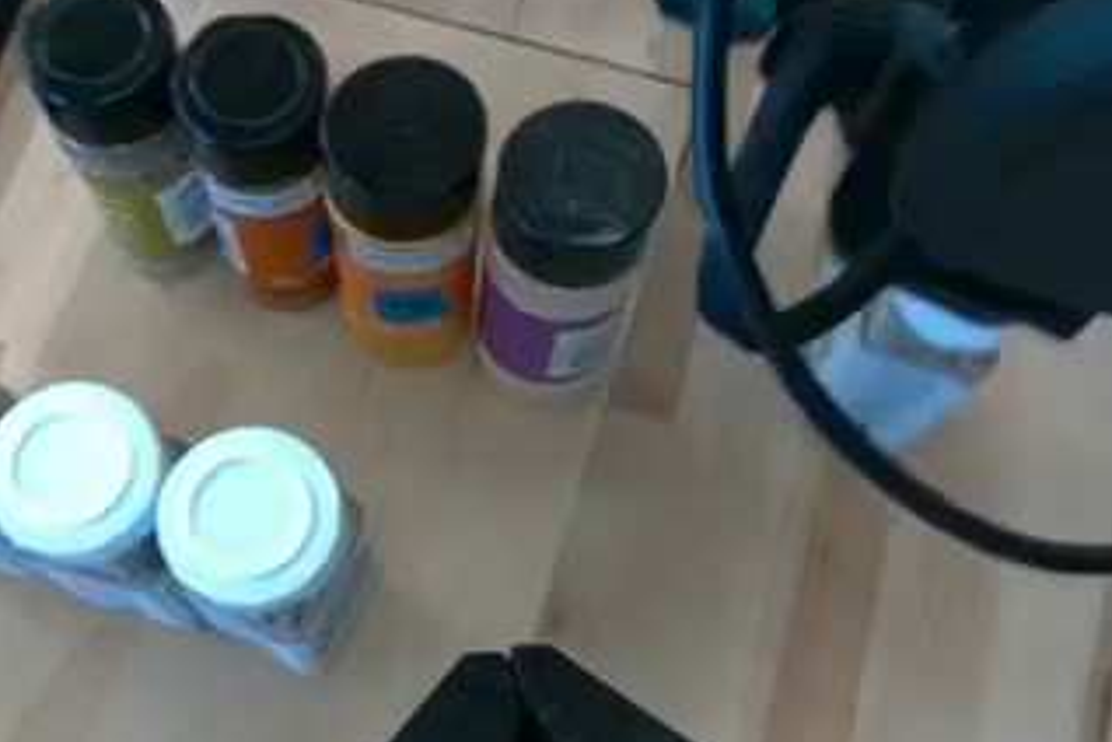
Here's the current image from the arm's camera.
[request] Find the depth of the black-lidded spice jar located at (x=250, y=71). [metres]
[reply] Roughly 0.311 metres
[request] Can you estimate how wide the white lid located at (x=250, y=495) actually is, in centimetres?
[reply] Roughly 4.4 centimetres
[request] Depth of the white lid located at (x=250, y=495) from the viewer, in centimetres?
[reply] Roughly 27.8 centimetres
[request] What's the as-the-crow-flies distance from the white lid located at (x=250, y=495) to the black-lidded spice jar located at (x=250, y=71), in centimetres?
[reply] Roughly 12.2 centimetres
